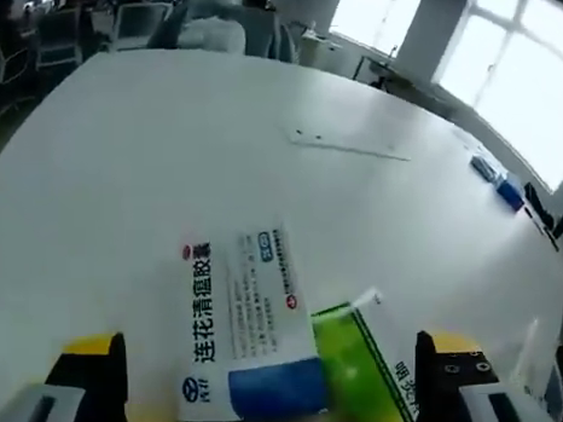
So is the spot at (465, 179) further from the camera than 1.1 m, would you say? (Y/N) N.
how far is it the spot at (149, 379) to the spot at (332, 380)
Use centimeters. ~11.4 cm.
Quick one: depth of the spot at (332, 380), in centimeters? ~12.9 cm.
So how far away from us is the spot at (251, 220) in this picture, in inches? ~9.5 in.
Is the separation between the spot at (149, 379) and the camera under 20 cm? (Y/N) Y.
